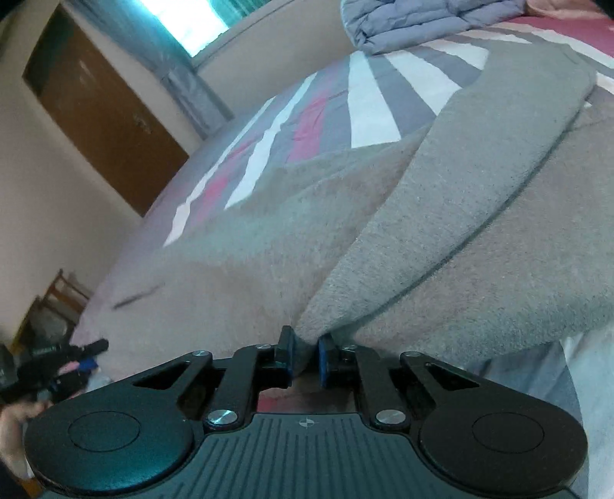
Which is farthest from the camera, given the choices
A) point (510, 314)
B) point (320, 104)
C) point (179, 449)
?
point (320, 104)

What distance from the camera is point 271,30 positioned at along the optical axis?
115.9 centimetres

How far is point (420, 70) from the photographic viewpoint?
352 mm

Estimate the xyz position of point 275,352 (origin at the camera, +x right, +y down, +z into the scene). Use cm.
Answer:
(-1.2, 3.1, 10.0)

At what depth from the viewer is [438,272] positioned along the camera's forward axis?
0.113 m

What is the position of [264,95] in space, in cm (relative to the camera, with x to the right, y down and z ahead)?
(-25.4, -99.8, 143.9)

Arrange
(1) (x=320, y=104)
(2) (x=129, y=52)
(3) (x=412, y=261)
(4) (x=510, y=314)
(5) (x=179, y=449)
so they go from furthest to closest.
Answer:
(2) (x=129, y=52), (1) (x=320, y=104), (3) (x=412, y=261), (4) (x=510, y=314), (5) (x=179, y=449)

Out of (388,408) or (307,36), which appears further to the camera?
(307,36)

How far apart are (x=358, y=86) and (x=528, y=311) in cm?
49.7

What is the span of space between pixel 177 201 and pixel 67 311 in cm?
159.7

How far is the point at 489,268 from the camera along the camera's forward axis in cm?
10.0

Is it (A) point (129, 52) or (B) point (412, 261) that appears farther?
(A) point (129, 52)

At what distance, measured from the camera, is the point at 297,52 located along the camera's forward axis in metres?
1.243

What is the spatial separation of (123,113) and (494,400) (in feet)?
7.308

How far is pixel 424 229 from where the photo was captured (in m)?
0.118

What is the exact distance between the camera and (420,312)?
11.0 cm

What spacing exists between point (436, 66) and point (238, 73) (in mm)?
1430

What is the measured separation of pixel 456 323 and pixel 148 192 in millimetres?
2341

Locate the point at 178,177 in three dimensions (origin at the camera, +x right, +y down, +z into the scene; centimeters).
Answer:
(-43.9, -30.4, 86.8)

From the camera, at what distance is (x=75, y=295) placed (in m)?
1.525

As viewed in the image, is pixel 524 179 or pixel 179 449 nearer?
pixel 179 449

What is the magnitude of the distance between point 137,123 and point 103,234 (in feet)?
2.994

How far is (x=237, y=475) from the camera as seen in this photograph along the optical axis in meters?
0.039
